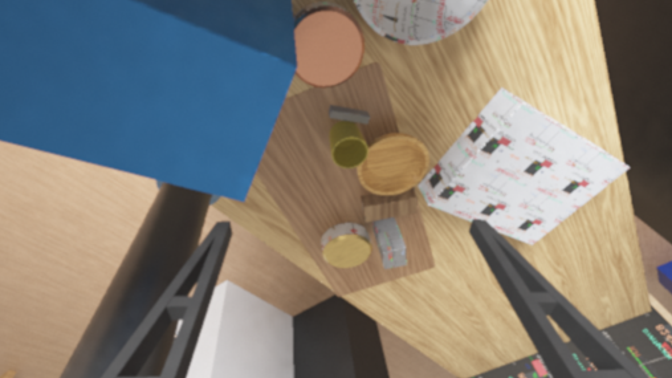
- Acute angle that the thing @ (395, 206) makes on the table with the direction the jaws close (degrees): 9 degrees
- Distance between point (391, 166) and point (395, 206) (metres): 0.066 meters
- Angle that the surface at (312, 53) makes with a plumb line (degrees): 90 degrees
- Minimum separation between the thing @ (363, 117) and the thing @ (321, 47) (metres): 0.034 meters
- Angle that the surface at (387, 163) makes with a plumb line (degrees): 90 degrees
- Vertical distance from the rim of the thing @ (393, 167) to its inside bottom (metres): 0.022 meters
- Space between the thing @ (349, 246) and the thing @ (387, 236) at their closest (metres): 0.009 meters
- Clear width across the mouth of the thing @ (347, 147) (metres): 0.043 meters
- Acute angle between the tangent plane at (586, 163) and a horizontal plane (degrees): 0 degrees
